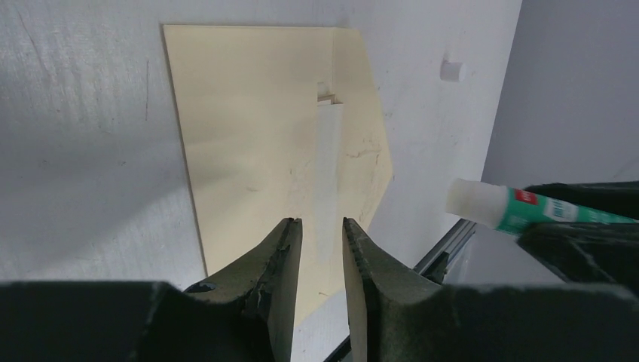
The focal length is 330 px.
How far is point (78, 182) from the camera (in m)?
0.122
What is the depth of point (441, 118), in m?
0.404
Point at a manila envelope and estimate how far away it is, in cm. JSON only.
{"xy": [249, 136], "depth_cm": 17.9}
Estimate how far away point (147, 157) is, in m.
0.140
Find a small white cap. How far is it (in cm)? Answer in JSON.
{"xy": [451, 70], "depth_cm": 36.5}
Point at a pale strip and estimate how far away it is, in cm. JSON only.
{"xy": [328, 173], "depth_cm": 24.4}
